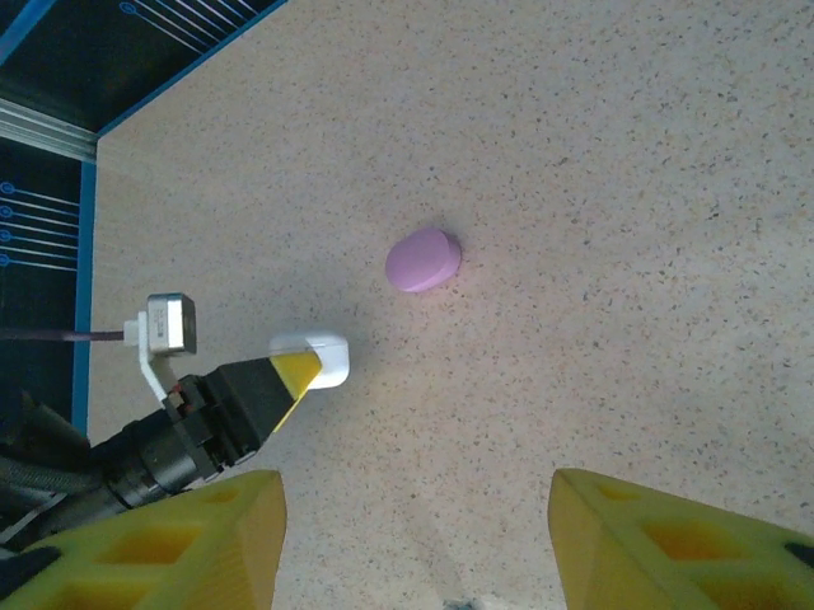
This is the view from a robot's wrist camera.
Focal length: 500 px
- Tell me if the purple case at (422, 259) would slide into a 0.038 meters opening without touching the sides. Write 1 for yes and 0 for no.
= 0
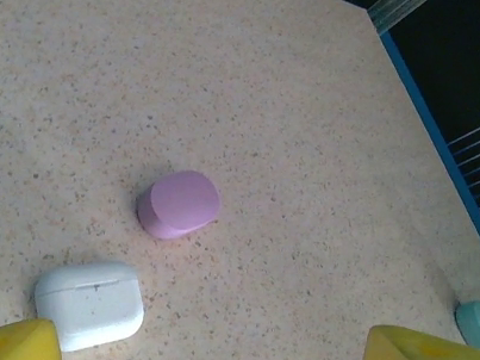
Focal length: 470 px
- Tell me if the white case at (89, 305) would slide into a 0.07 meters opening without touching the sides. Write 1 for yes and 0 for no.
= 1
